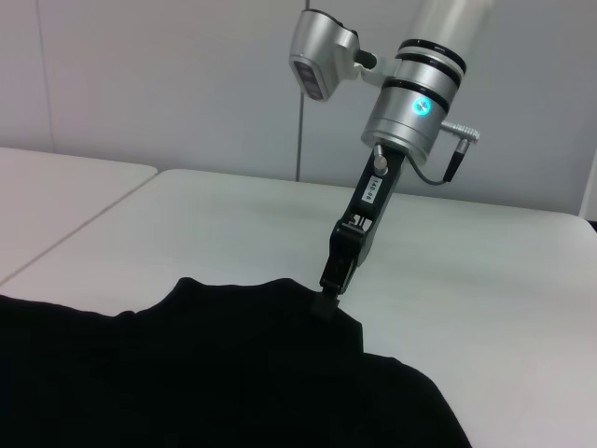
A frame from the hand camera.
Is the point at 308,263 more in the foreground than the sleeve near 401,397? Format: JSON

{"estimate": false}

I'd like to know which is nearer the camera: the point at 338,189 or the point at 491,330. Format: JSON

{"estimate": "point at 491,330"}

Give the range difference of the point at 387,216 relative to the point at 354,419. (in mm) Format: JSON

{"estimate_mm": 335}

